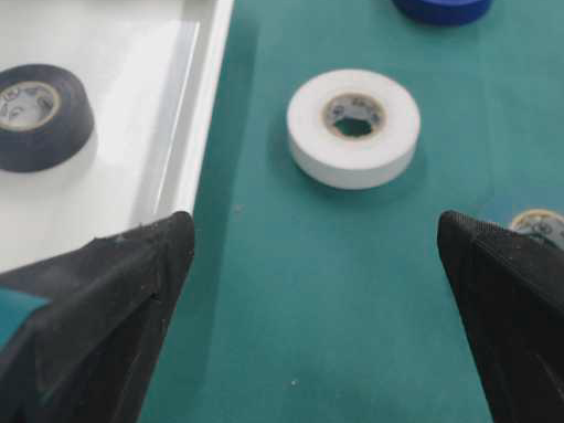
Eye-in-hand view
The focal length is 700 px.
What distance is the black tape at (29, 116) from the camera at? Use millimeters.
404 millimeters
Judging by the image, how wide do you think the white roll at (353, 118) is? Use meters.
0.074 meters
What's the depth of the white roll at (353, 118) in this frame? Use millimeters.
419 millimeters
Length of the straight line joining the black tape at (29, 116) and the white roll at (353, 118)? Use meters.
0.188 meters
